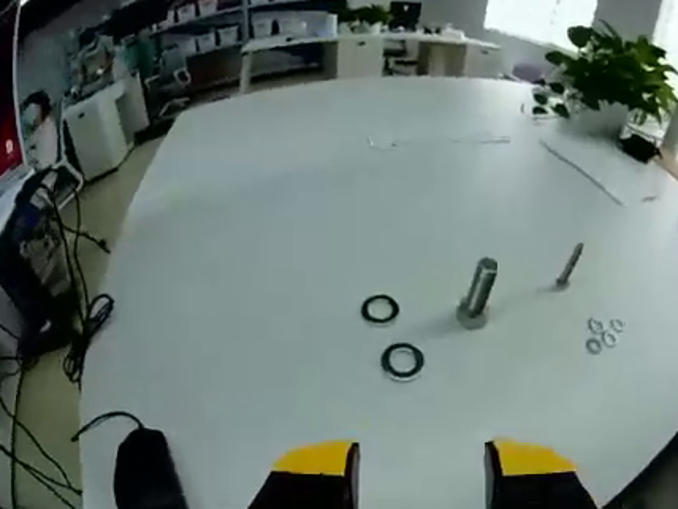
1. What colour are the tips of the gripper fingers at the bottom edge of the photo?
The upper parts of the gripper fingers are yellow.
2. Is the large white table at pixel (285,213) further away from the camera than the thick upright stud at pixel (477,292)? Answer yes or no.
Yes
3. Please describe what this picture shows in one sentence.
The picture shows a gripper facing a broad tabletop on which two upright bolts and several rings of different sizes are placed, with a leafy plant and office furniture in the background.
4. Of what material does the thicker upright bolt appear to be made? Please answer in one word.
Metal
